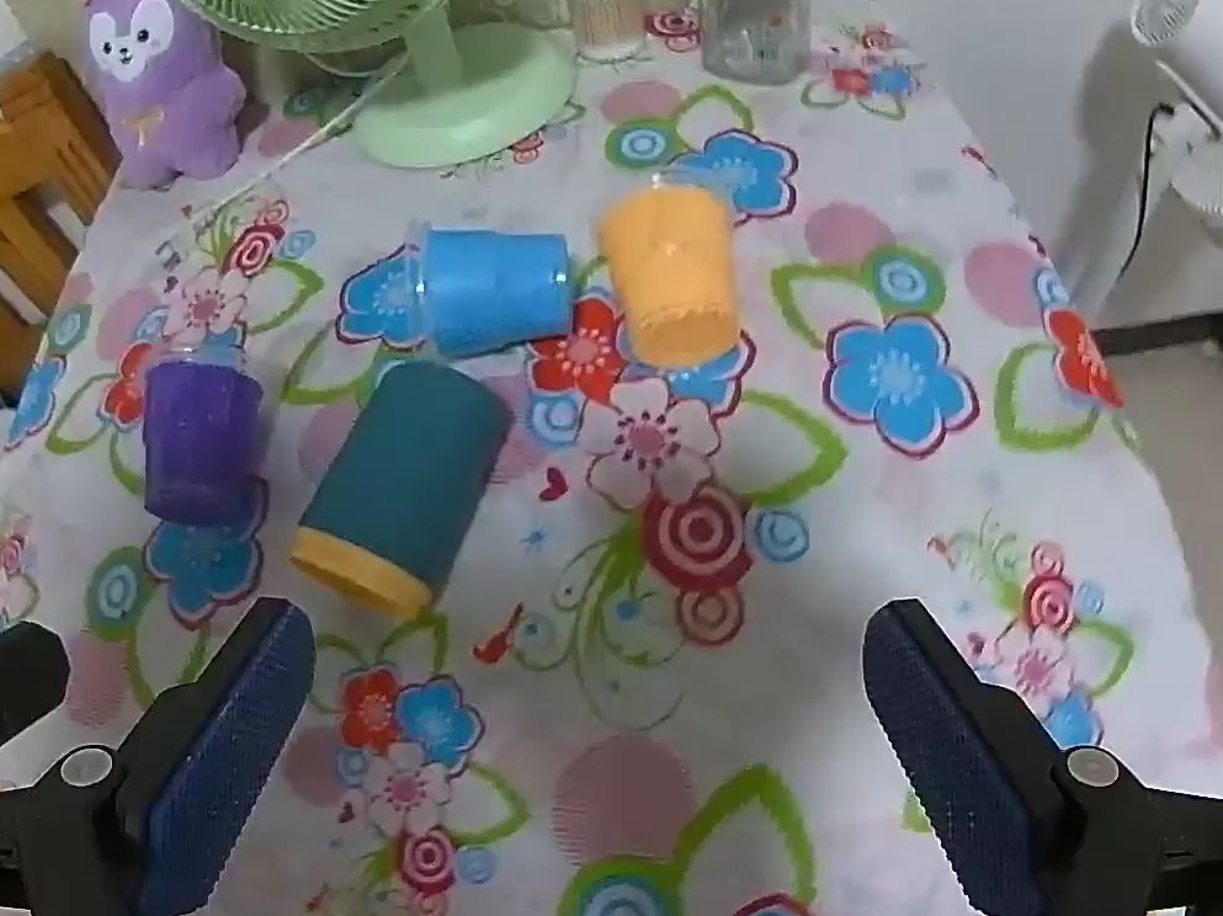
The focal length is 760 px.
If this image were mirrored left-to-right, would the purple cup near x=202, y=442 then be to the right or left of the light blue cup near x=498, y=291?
Right
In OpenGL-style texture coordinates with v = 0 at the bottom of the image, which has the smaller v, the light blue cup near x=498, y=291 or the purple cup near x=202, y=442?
The purple cup
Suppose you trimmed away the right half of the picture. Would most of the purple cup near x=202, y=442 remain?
Yes
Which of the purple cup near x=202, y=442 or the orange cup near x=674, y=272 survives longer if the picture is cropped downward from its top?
The purple cup
